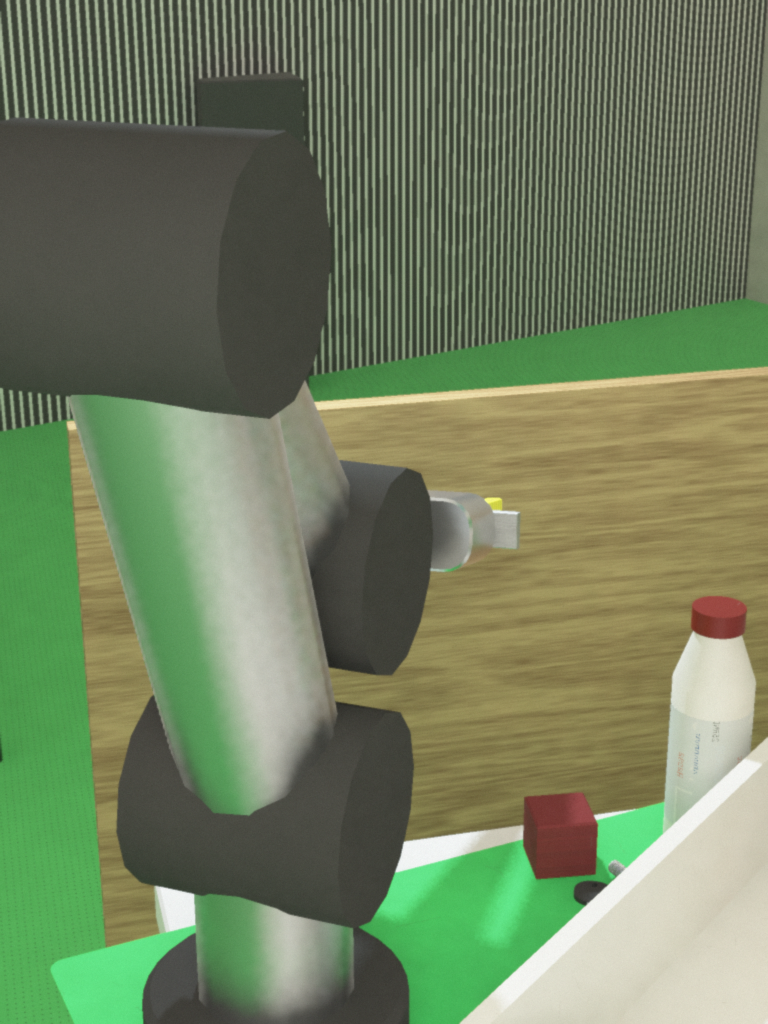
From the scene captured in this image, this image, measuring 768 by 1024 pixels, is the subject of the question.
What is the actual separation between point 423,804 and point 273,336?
88.2 cm

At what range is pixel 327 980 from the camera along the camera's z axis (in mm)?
769

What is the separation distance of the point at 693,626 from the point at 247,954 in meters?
0.32

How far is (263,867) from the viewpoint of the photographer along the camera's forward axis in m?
0.72

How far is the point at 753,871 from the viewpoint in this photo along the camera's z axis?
36.94 inches

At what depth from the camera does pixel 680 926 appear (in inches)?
34.05

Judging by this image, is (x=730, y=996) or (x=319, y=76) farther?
(x=319, y=76)

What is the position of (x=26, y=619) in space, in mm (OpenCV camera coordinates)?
(-594, 179, 2795)

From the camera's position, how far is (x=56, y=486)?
3.40 metres

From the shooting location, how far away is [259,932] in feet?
2.45

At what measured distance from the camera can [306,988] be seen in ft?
2.50

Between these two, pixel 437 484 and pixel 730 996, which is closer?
pixel 730 996

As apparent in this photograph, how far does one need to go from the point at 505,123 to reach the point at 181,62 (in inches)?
36.08

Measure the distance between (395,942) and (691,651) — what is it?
22.8cm

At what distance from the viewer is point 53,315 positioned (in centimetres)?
55.2

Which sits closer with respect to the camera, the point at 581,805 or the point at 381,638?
the point at 381,638

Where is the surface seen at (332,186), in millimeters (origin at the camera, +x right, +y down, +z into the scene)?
(-123, -777, 4013)

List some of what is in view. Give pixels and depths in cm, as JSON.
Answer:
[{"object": "bottle", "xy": [709, 705], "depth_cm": 93.1}]
